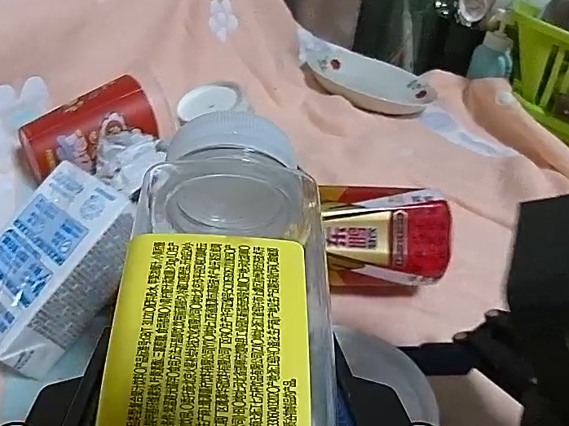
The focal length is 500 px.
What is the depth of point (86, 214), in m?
0.255
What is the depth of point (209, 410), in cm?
7.8
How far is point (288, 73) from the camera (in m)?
0.609
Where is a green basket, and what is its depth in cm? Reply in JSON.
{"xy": [556, 63], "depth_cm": 52.3}
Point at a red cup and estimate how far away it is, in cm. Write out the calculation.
Location: (67, 133)
Endpoints: (27, 163), (149, 102)
Size in the image = sqrt((149 - 27)^2 + (163 - 102)^2) = 136 px
Actual size: about 10.9 cm
Distance = focal length * actual size / size in the image = 500 * 10.9 / 136 = 40.1 cm
